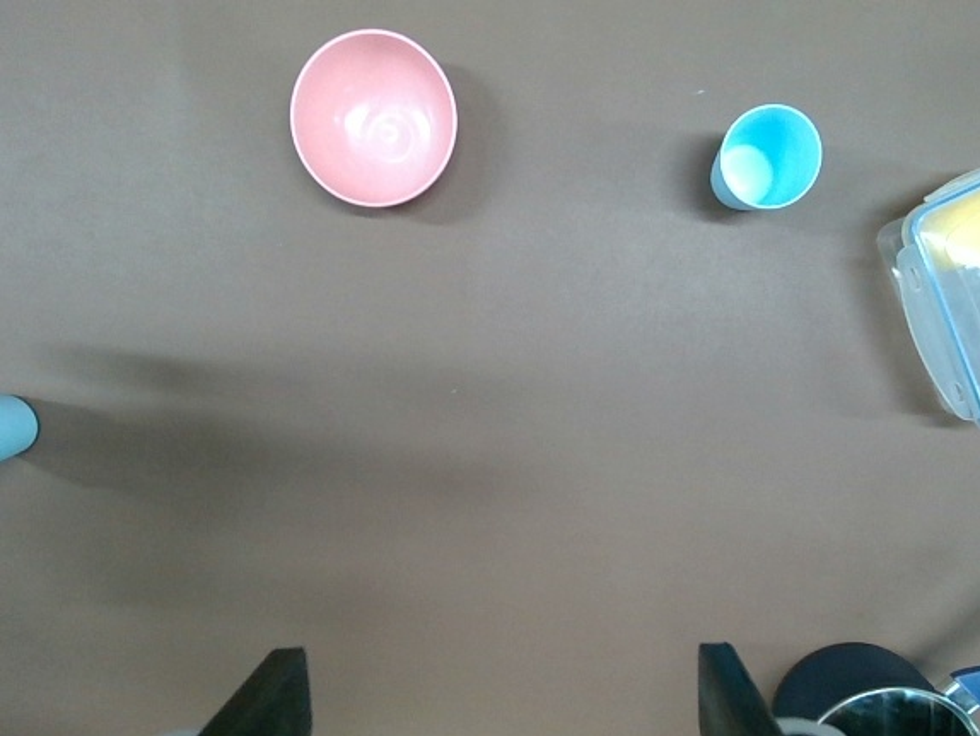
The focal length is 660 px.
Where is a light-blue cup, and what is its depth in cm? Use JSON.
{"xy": [769, 161], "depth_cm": 56.4}
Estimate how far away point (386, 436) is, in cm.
62.0
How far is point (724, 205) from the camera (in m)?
0.578
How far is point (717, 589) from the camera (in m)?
0.641
